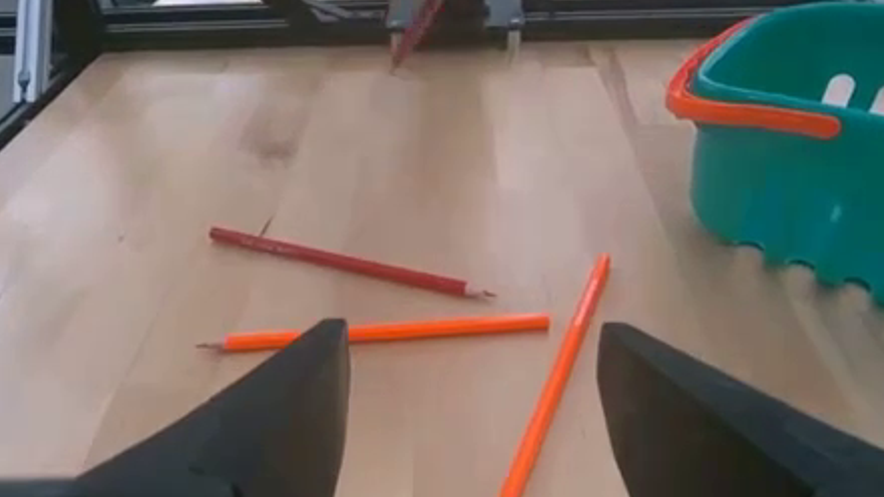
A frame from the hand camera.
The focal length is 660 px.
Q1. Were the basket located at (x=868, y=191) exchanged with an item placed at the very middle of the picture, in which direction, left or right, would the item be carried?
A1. right

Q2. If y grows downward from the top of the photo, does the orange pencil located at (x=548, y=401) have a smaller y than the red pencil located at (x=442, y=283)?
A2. no

